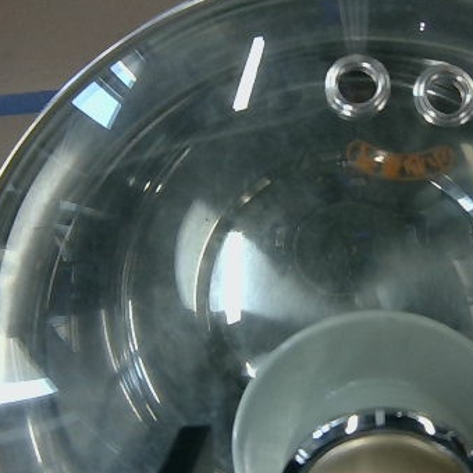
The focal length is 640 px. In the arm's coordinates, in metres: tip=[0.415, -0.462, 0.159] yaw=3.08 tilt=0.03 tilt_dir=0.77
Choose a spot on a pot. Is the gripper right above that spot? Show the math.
Pot: pixel (164, 262)
Spot straight below the gripper: (376, 444)
Error right in the image ~ -0.072 m
Error up in the image ~ 0.032 m
Image right, in the arm's axes = (cos(yaw), sin(yaw)) = (cos(3.08), sin(3.08)) = (-0.998, 0.062)
Image up, in the arm's axes = (-sin(yaw), cos(yaw)) = (-0.062, -0.998)
Move = error right * image right + error up * image up = -0.072 * (-0.998, 0.062) + 0.032 * (-0.062, -0.998) = (0.070, -0.036) m
Goal = tip + move = (0.415, -0.462) + (0.070, -0.036) = (0.485, -0.498) m
Length of the move = sqrt(0.070**2 + (-0.036)**2) = 0.079 m
Lined up (within 0.02 m)? 0.079 >= 0.02, so no
